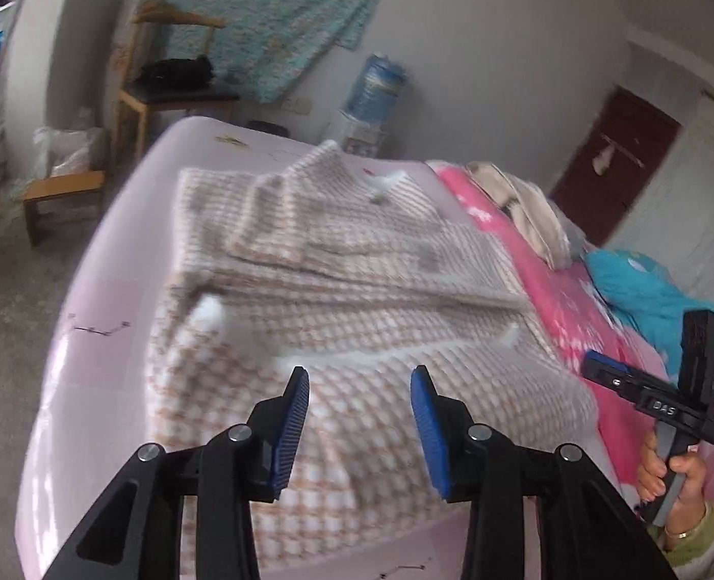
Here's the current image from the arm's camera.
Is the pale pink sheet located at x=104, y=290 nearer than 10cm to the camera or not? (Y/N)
N

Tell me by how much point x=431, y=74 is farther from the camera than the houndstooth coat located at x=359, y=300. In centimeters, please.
131.3cm

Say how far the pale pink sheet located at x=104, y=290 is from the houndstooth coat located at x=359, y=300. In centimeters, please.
22.4cm

